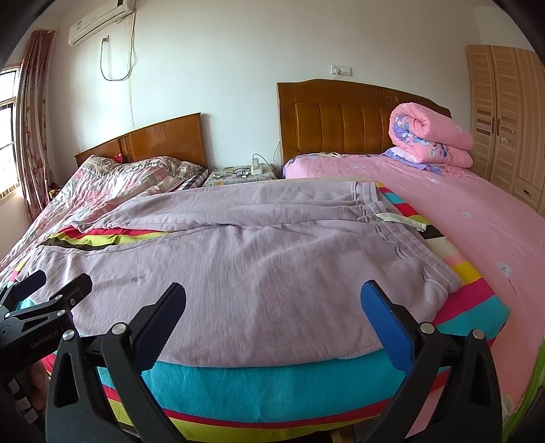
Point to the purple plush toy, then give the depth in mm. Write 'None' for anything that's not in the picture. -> None
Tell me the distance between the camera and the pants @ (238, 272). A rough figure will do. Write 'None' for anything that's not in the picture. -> 289 mm
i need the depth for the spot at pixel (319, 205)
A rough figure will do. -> 431 mm
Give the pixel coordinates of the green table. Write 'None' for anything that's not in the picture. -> None
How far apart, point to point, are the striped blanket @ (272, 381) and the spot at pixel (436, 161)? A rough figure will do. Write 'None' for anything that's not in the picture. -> 1525 mm
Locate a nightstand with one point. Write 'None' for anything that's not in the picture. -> (238, 173)
